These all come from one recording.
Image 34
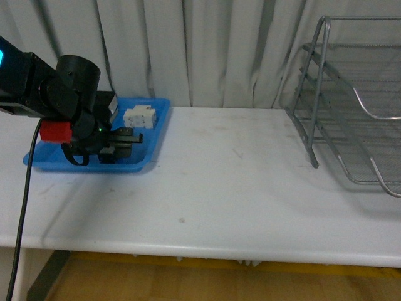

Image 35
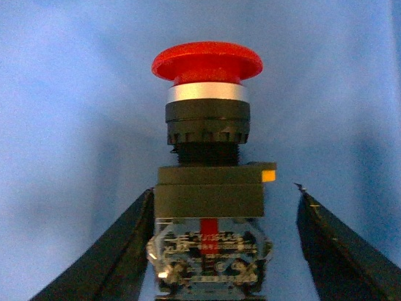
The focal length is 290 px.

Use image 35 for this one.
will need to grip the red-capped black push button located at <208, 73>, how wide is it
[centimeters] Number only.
1
